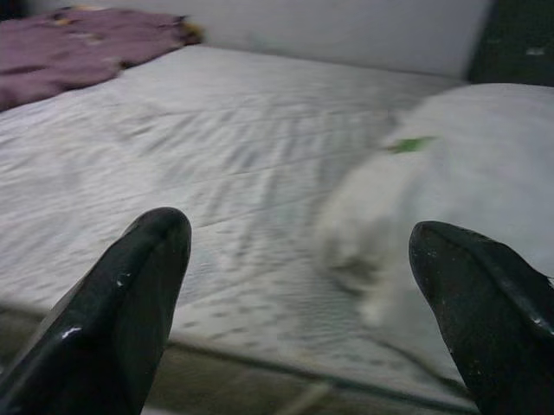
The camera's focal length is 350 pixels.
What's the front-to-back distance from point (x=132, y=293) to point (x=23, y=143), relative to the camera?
about 47.3 cm
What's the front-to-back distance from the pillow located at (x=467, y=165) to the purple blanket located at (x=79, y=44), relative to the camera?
about 80.4 cm
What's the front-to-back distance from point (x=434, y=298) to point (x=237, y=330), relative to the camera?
about 19.6 cm
